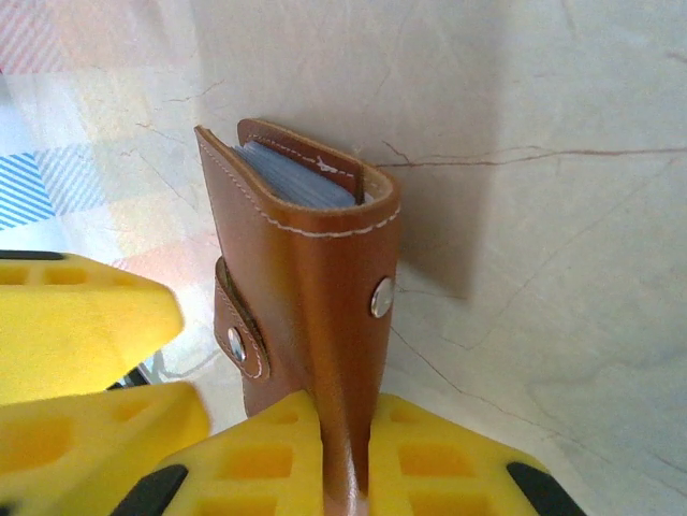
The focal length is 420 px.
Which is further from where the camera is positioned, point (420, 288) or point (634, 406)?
point (420, 288)

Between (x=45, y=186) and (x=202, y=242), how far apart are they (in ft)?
1.380

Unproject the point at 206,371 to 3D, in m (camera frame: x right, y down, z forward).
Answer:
(-0.076, 0.064, 0.242)

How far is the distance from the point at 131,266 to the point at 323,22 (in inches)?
10.07

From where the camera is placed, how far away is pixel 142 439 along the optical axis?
0.073 metres

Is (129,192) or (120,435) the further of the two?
(129,192)

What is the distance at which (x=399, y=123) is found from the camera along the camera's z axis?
0.082 m

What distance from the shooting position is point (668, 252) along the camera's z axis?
0.183ft

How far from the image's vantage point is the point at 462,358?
90 mm

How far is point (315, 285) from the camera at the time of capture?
6.3 centimetres

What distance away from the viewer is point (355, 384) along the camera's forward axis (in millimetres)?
71

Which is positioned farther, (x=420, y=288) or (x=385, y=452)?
(x=420, y=288)

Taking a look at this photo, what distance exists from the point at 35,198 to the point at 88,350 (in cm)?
52.8

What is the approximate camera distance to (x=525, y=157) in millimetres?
66

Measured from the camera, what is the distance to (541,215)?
2.63 inches

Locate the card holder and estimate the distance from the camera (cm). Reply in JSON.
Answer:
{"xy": [311, 258], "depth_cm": 6.1}

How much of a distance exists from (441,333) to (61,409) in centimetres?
7.5

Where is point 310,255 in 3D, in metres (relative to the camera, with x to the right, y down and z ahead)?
(-0.004, -0.001, 0.061)
